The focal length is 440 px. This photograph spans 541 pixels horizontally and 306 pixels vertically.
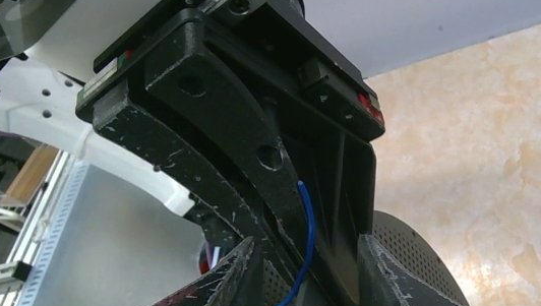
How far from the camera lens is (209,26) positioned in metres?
0.13

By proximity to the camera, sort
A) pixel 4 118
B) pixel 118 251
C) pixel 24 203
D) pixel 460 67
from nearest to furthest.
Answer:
pixel 4 118, pixel 460 67, pixel 118 251, pixel 24 203

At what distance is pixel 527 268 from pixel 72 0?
16.38 inches

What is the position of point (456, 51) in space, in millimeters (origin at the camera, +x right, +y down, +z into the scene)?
(259, -142, 596)

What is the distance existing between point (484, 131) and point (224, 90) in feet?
1.48

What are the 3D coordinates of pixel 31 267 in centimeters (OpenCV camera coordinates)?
(-39.8, 19.4, 77.0)

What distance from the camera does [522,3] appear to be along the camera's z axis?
1.922ft

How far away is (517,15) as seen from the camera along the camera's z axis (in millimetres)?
591

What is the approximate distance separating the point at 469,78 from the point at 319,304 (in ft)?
1.60

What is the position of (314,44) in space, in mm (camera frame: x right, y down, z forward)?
(16, -38, 157)

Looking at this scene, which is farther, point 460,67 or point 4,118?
point 460,67

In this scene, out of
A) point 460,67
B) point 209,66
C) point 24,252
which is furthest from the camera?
point 24,252

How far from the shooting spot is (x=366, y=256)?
0.12 meters

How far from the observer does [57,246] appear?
773 millimetres

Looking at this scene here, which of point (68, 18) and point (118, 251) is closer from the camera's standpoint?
point (68, 18)

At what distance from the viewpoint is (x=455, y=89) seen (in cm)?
55.6

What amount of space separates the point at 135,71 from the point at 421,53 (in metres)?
0.62

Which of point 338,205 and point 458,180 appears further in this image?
point 458,180

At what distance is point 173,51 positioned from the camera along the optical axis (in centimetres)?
12.7

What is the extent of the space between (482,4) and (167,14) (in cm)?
59.2

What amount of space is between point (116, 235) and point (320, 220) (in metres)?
0.63

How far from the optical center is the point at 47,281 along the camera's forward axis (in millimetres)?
732

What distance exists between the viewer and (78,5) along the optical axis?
0.444 feet
